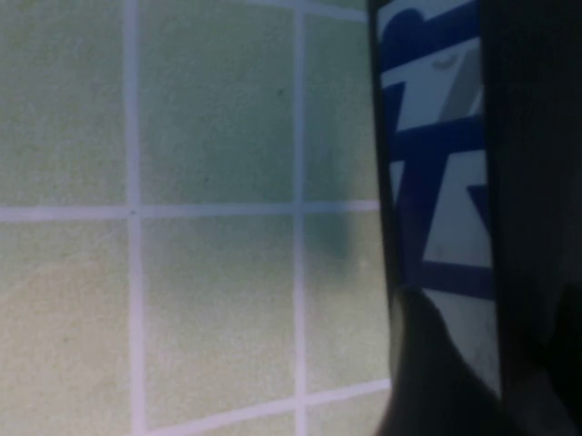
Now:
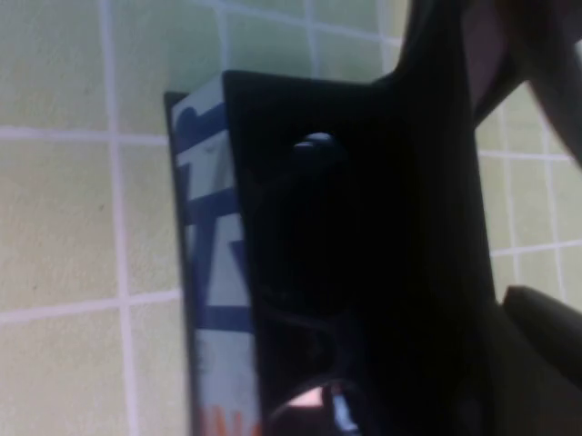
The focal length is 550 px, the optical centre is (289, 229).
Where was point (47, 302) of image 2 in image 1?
[215, 201]
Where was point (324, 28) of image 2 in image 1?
out of view
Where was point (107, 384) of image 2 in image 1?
[272, 302]
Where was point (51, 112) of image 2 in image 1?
out of view
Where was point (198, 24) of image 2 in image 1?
out of view
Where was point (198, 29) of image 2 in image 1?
out of view
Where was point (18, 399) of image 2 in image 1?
[181, 308]
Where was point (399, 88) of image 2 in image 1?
out of view
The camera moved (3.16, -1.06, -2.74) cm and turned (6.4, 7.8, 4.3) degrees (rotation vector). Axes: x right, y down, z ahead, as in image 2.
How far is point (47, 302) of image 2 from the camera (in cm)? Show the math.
Match in image 1: (215, 201)
Lens distortion: small
Without the rotation = (215, 201) rotated by (-6.4, -7.8, -4.3) degrees = (137, 271)
Disparity in x = 137 - 47 = 90 px
Pixels from centre = 137 - 289 = -152 px
Depth = (focal length * move right - pixels from centre * move ahead) / disparity = (550 * 3.16 - (-152) * (-2.74)) / 90 = (1738 - 416.48) / 90 = 1321.52 / 90 = 14.7 cm
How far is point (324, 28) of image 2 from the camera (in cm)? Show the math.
Match in image 1: out of view, so can't triangulate
Estimated depth ~ 23.1 cm
